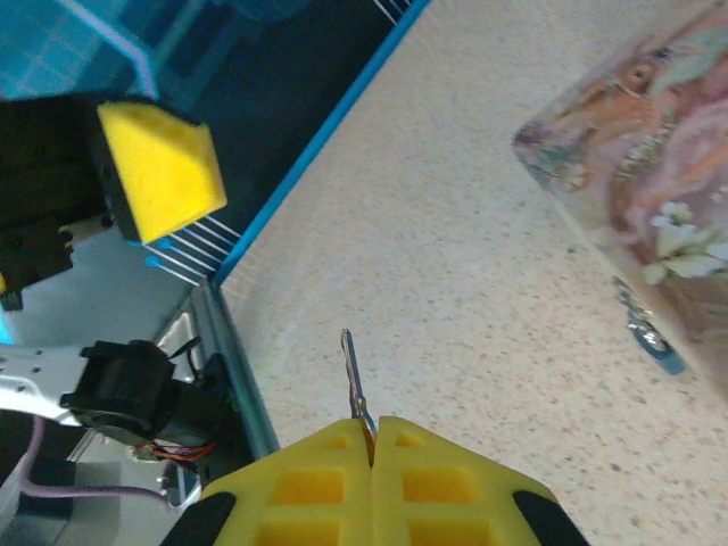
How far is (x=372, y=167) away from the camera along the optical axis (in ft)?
1.758

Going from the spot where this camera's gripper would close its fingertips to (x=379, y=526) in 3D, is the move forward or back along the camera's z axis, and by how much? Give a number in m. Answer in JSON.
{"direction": "back", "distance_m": 0.037}

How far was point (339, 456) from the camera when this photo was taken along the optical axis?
2.92 inches

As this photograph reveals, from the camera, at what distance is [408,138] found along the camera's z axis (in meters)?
0.510

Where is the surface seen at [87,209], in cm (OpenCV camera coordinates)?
(-12.6, -3.1, 19.9)

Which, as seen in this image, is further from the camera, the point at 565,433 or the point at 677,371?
the point at 565,433

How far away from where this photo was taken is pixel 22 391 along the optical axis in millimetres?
379

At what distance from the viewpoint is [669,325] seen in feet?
0.519

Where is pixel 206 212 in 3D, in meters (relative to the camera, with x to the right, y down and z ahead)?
(-0.059, -0.024, 0.164)

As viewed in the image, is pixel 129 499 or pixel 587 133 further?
pixel 129 499

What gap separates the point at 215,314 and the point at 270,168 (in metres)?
0.258

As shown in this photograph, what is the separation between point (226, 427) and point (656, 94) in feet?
1.504

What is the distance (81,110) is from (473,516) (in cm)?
20.4

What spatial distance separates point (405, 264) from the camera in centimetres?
40.9

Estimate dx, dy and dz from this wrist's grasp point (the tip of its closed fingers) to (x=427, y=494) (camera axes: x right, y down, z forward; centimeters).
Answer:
(0.9, 0.1, -2.1)

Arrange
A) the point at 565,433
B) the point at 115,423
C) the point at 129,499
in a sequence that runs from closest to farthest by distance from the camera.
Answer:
1. the point at 565,433
2. the point at 115,423
3. the point at 129,499

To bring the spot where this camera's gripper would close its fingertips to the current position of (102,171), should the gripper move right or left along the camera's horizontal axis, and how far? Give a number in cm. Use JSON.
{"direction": "left", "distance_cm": 11.4}

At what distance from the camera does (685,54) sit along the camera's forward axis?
0.670 feet

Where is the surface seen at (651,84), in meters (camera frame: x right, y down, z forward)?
(0.136, -0.092, 0.209)

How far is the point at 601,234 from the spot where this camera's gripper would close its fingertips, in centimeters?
15.2

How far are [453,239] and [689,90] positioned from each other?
0.672 ft

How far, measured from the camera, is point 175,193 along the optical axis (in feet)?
0.548

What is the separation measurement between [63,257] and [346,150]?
1.525 feet

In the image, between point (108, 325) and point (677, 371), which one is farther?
point (108, 325)

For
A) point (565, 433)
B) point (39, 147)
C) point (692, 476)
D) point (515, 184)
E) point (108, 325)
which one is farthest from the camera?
point (108, 325)

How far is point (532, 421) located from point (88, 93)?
0.278 meters

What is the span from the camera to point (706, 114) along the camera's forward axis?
18.5 cm
